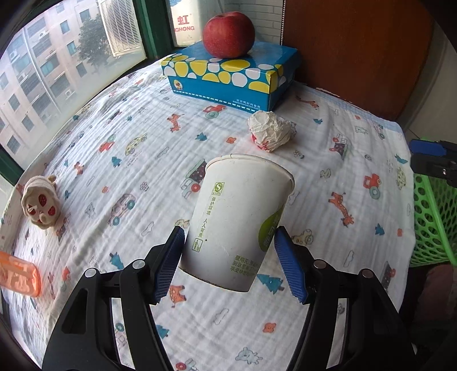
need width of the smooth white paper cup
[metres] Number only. 0.055
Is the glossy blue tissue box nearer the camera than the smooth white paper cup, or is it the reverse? smooth white paper cup
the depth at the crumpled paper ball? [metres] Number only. 0.210
